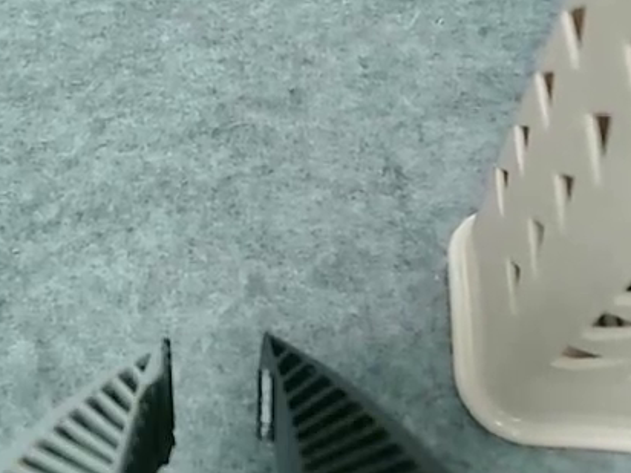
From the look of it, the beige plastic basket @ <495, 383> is 19.5 centimetres from the camera.
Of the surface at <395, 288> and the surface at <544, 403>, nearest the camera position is the surface at <544, 403>.
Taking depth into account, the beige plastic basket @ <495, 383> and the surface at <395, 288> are 4.1 centimetres apart.
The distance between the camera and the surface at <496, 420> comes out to 19.6 centimetres.
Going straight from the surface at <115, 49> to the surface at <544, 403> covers 18.7 centimetres.
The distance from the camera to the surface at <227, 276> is 21.4 centimetres.
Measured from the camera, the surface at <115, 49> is 25.3 centimetres away.
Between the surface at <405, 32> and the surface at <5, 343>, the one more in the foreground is the surface at <5, 343>.
